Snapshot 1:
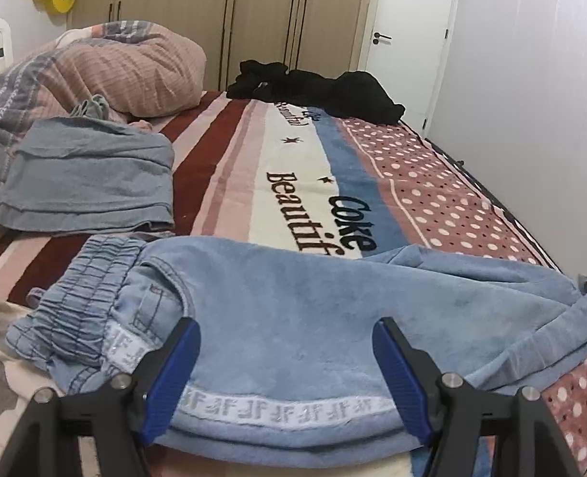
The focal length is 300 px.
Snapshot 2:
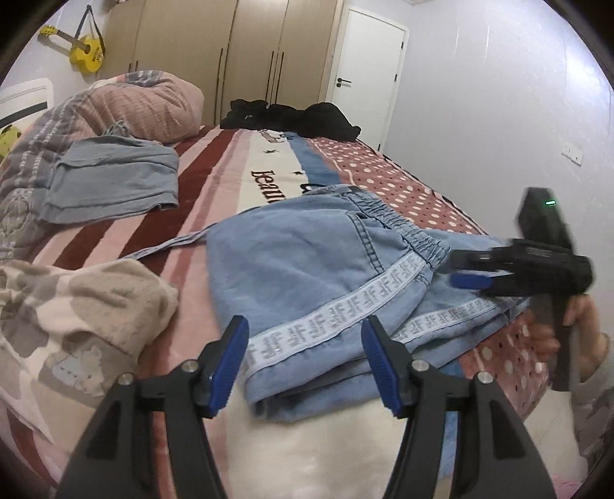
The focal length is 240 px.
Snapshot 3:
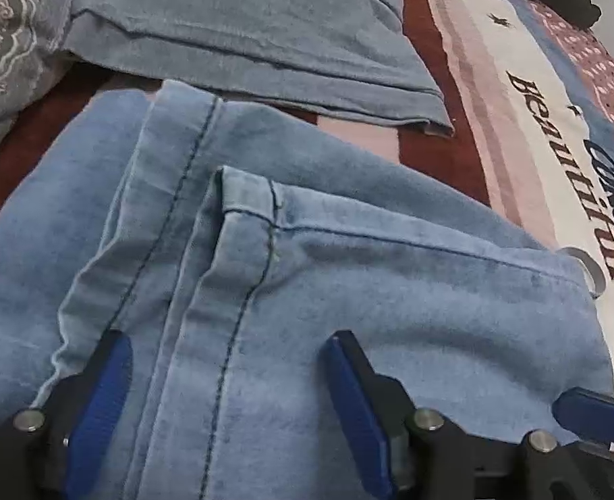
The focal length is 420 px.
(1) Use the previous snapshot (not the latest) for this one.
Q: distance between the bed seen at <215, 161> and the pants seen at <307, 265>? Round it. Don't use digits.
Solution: fifty centimetres
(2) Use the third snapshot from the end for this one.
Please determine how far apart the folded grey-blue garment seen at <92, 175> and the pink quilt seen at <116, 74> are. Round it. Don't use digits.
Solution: thirty-four centimetres
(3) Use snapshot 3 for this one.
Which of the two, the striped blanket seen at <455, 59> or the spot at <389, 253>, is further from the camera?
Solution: the striped blanket seen at <455, 59>
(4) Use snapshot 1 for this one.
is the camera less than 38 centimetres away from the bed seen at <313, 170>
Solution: no
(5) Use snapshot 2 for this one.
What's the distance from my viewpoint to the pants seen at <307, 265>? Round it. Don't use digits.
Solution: twenty centimetres
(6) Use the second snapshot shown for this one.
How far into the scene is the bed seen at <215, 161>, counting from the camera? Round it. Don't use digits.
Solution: fifty-five centimetres
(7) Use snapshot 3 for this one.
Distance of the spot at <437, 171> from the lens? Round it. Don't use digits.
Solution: twenty-eight centimetres
